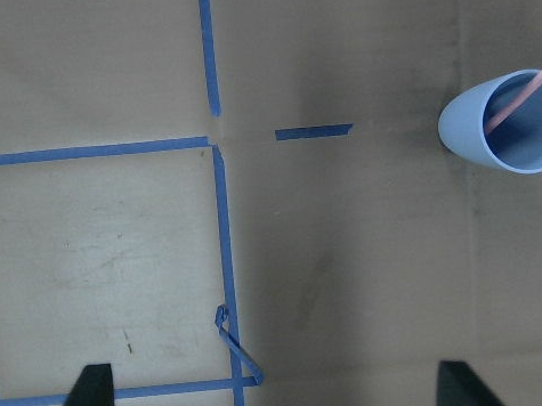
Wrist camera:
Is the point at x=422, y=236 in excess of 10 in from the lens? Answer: Yes.
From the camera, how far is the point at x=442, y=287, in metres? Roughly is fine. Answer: 0.53 m.
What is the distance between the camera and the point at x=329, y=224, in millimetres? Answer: 512 mm.
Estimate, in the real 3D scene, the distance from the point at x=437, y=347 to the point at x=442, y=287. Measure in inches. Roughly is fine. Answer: 2 in.
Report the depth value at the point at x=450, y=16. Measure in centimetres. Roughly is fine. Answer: 50 cm.
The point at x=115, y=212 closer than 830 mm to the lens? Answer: Yes.
